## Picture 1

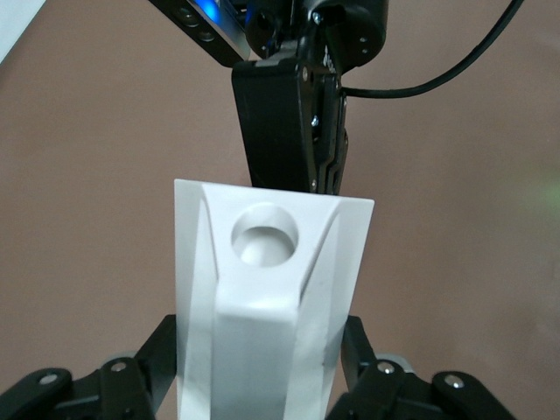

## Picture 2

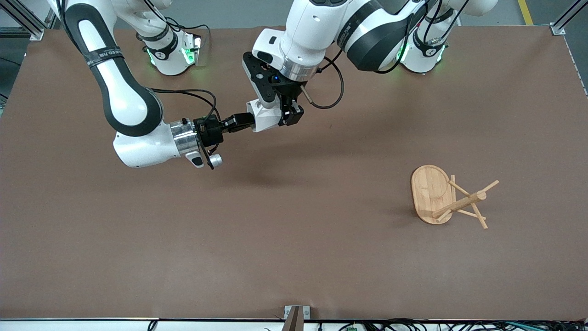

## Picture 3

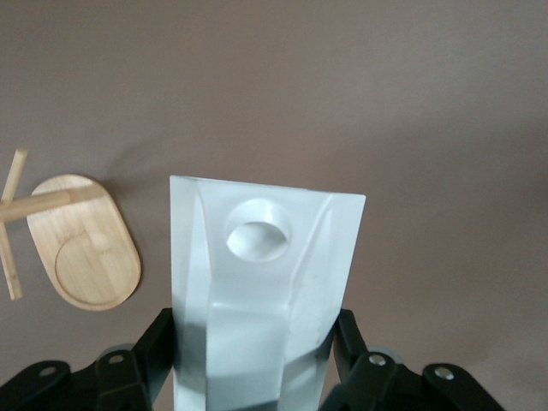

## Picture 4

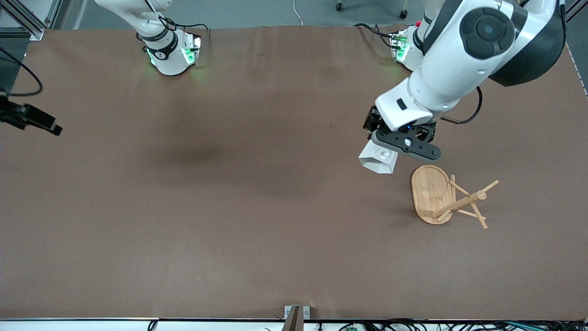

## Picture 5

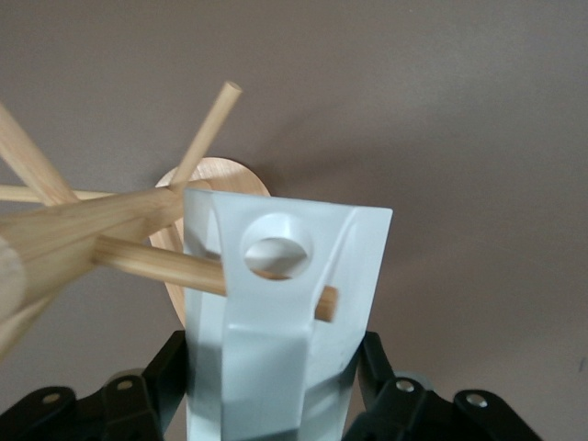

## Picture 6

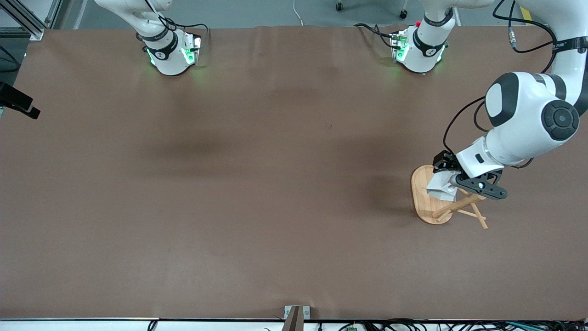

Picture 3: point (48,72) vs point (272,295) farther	point (48,72)
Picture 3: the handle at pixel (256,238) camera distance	114 millimetres
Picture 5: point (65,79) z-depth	334 millimetres
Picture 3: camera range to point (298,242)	116 millimetres
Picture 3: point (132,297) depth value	538 millimetres
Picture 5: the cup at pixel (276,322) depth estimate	106 millimetres
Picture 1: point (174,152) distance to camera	541 millimetres
